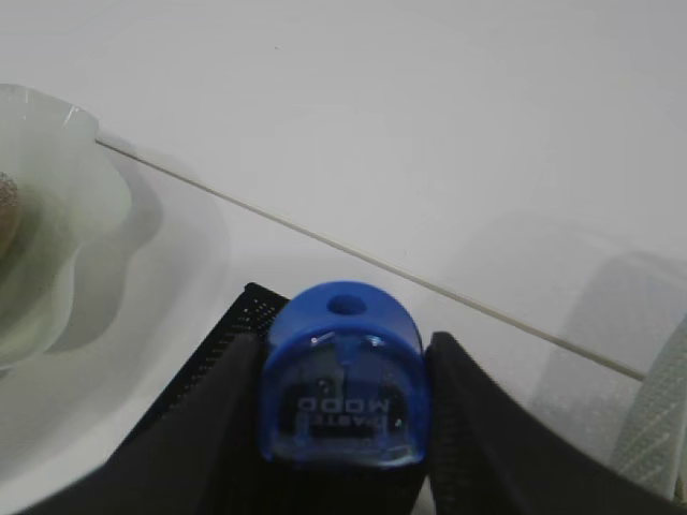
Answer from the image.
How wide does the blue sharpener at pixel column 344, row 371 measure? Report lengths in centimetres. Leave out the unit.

3.1

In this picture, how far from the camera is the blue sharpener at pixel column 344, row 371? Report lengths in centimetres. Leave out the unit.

9.9

